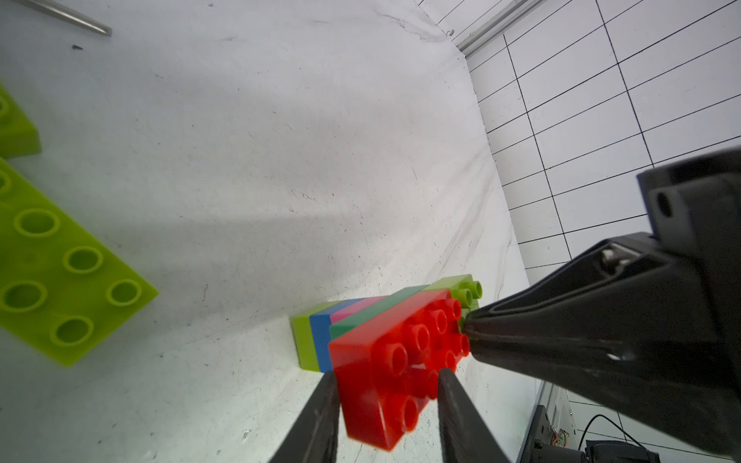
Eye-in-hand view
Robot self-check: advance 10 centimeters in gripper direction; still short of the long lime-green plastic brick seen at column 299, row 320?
No

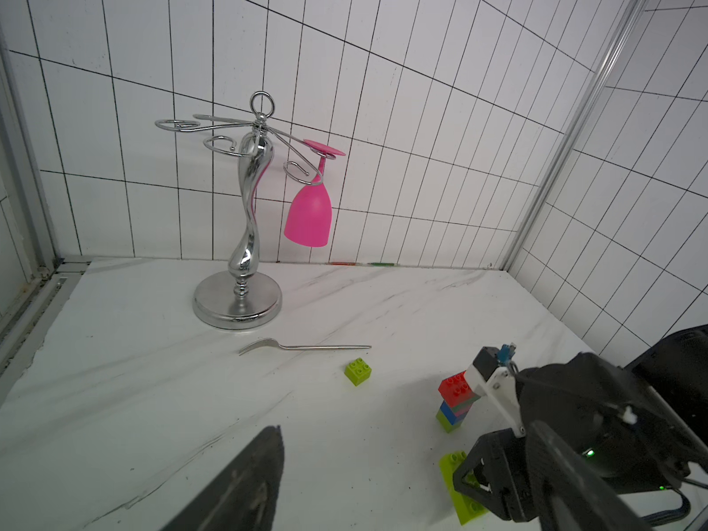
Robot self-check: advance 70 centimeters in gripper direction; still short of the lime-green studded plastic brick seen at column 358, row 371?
No

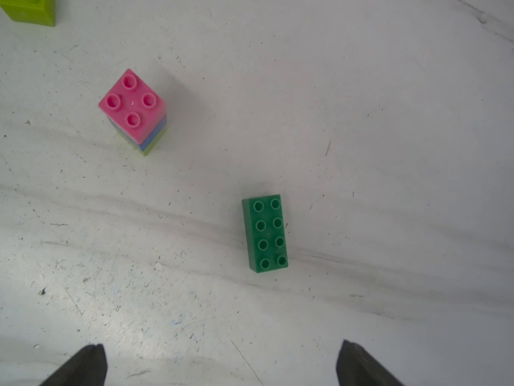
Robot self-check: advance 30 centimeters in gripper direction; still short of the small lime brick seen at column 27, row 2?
No

